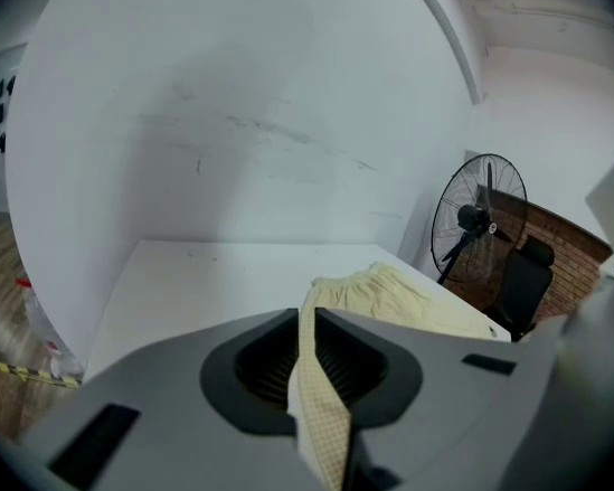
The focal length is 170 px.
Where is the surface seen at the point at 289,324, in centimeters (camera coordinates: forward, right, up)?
(9.8, -1.1, -4.8)

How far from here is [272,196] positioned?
396 millimetres

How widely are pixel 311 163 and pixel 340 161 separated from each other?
0.328ft

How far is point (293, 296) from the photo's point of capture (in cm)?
29.4

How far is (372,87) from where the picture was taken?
371mm

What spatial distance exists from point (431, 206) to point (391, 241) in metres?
0.456

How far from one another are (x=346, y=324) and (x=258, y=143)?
37.5 cm

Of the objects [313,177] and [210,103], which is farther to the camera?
[313,177]

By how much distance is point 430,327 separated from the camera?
0.280 meters

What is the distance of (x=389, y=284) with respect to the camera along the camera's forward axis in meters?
0.379

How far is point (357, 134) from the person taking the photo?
42.9 centimetres

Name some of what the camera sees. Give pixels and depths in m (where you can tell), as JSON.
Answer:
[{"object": "shorts", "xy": [397, 295], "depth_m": 0.346}, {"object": "dark chair", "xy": [523, 279]}]

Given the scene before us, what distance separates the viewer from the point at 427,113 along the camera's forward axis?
549 mm

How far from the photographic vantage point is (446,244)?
82.0cm

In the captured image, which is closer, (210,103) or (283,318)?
(283,318)

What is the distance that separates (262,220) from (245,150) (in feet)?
0.567

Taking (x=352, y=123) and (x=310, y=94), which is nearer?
(x=310, y=94)

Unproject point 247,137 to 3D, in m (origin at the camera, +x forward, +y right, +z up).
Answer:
(0.302, -0.126, 0.227)
